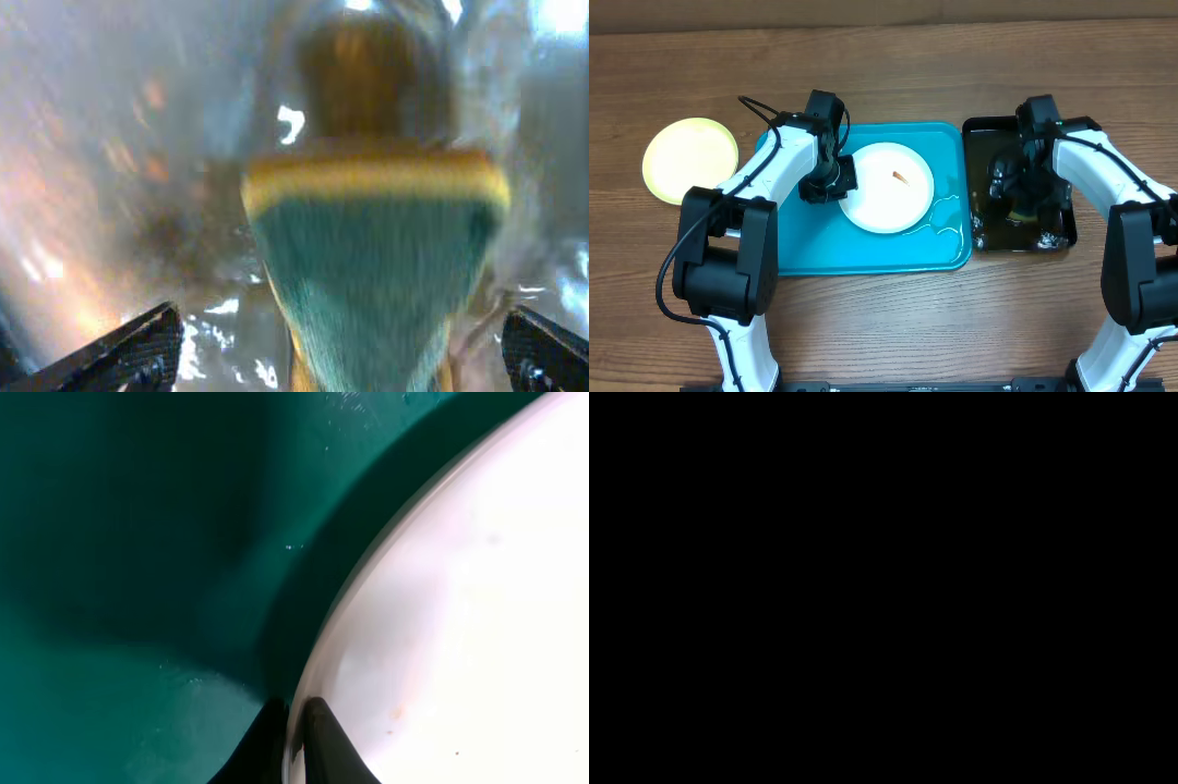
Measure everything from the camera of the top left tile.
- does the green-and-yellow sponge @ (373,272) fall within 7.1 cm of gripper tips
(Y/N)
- Y
